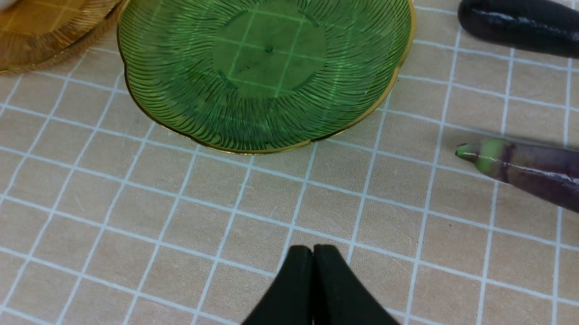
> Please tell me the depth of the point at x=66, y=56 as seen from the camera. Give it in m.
0.392 metres
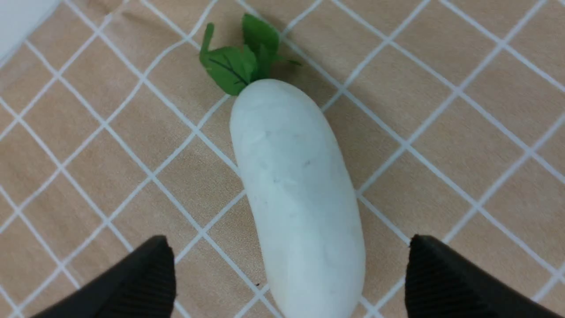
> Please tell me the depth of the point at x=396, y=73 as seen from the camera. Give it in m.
0.220 metres
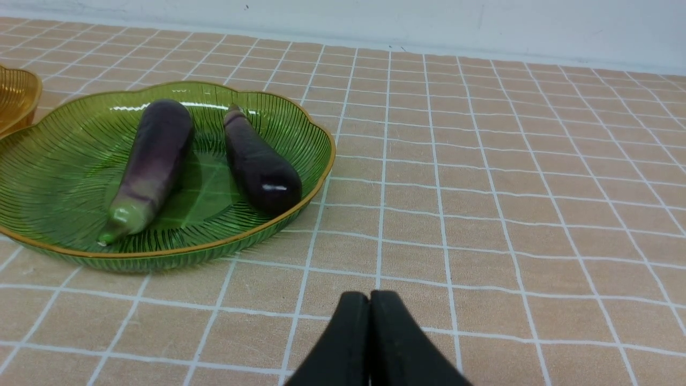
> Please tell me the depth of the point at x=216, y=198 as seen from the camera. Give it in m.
0.389 metres
